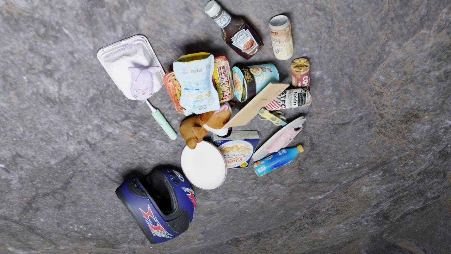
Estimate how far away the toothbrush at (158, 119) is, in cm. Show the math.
Edges: (145, 100), (176, 139)
True span across the view: about 15.8 cm
Span in pixels = sqrt((176 - 145)^2 + (139 - 100)^2) = 50 px
Focal length: about 320 px
Distance = focal length * true span / span in pixels = 320 * 15.8 / 50 = 101.1 cm
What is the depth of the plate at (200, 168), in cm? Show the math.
Edges: (203, 140), (203, 189)
True span across the view: about 17.8 cm
Span in pixels = 189 - 140 = 49 px
Distance = focal length * true span / span in pixels = 320 * 17.8 / 49 = 116.2 cm
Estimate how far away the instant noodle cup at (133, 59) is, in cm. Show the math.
Edges: (112, 43), (148, 98)
True span across the view: about 17.6 cm
Span in pixels = sqrt((148 - 112)^2 + (98 - 43)^2) = 66 px
Distance = focal length * true span / span in pixels = 320 * 17.6 / 66 = 85.3 cm
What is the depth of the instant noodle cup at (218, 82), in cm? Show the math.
Edges: (169, 95), (231, 75)
True span across the view: about 19.0 cm
Span in pixels = sqrt((231 - 169)^2 + (95 - 75)^2) = 65 px
Distance = focal length * true span / span in pixels = 320 * 19.0 / 65 = 93.5 cm
